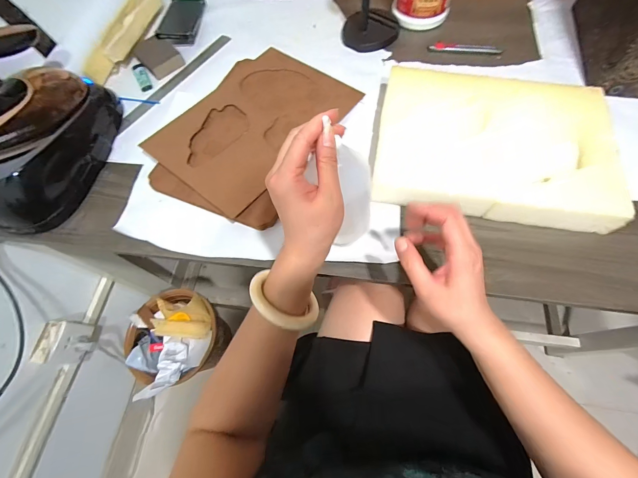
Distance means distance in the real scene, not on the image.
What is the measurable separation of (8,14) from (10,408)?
2.363ft

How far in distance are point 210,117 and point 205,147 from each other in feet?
0.229

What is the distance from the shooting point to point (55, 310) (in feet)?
2.163

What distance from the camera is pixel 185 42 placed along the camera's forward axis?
0.650m

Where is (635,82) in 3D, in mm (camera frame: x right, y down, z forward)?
(536, -266, 505)

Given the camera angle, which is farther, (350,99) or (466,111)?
(350,99)

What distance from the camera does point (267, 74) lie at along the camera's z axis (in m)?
0.580

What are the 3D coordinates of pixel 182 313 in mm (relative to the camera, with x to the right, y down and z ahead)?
(-394, 213, 858)

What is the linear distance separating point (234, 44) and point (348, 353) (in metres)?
0.671

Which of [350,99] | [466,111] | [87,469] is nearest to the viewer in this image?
[466,111]

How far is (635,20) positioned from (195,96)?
2.431 feet

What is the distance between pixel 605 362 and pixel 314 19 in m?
1.359

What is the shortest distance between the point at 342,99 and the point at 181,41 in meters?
0.395

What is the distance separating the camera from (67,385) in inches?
27.32

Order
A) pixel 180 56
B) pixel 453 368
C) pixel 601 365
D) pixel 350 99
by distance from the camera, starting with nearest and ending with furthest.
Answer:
pixel 453 368
pixel 350 99
pixel 180 56
pixel 601 365

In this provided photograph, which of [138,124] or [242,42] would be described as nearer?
[138,124]

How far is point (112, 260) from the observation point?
0.757 m

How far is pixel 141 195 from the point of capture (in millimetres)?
498

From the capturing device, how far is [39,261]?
2.026 ft

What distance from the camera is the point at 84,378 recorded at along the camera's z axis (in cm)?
74.6

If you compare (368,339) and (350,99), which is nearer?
(368,339)

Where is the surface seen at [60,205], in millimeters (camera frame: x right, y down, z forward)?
(-430, -55, 497)

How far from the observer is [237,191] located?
18.78 inches
